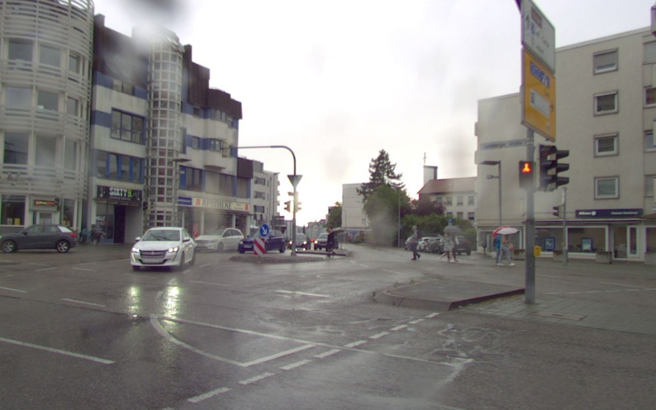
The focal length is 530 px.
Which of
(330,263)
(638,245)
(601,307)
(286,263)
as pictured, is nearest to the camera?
(601,307)

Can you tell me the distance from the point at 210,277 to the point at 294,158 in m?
12.9

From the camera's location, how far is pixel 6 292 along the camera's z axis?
11.1 metres

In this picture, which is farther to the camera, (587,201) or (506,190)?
(506,190)

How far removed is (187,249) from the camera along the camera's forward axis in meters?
18.5

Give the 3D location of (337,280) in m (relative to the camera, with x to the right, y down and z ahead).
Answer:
(0.24, 2.14, 15.32)

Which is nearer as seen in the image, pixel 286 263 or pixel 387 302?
pixel 387 302

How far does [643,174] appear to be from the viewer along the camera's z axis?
35.7m

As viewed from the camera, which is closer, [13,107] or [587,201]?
[13,107]

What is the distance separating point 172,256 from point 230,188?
36186mm

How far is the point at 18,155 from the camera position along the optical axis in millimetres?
36227

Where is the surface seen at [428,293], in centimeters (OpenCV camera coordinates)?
(211, 182, 1148)

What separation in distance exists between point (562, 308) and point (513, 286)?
13.6 ft

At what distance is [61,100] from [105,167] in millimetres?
6629

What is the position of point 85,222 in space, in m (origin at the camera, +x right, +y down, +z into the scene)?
(-18.38, 1.29, 38.05)

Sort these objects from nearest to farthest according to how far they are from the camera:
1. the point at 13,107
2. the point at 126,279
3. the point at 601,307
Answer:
the point at 601,307
the point at 126,279
the point at 13,107

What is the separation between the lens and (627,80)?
120ft

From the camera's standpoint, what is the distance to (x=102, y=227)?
3874cm

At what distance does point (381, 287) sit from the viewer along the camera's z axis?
1394 centimetres

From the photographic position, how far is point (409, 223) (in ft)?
253

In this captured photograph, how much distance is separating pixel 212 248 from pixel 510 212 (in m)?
30.1

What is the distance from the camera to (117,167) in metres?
43.8

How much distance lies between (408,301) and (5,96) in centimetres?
3231
